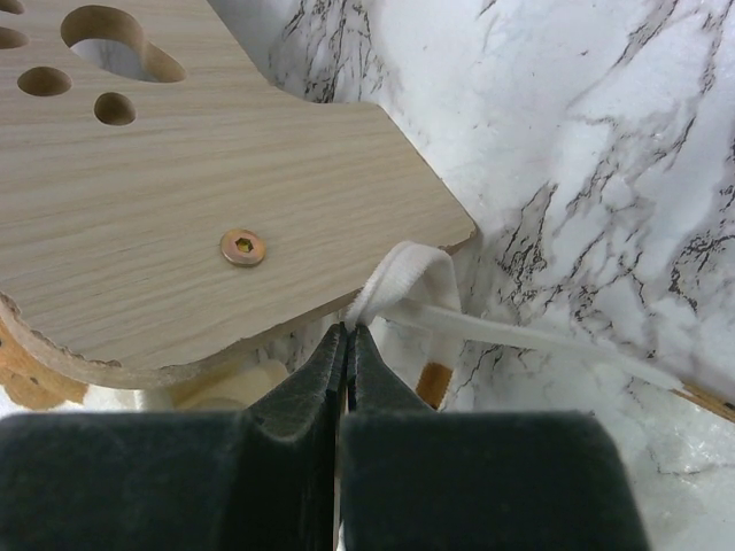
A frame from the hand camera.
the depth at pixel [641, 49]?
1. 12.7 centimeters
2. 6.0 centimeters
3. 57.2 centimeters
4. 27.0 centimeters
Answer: 1.
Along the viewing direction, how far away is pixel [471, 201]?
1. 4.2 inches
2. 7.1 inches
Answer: 2.
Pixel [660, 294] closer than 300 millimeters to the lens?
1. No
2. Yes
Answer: 2.
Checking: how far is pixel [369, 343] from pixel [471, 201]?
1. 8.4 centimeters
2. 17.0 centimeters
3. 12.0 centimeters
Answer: 1.
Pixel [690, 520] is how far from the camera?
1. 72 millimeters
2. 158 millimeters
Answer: 2.
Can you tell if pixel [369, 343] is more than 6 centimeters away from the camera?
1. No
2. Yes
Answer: 2.
